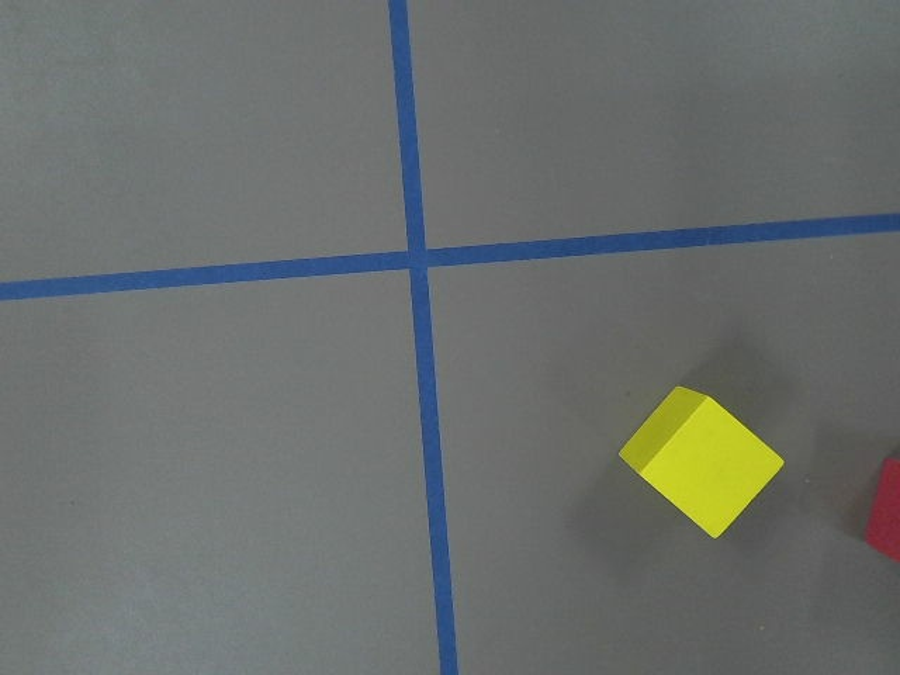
(1) Width across the yellow block, please. Use m. Round it.
Solution: 0.07 m.
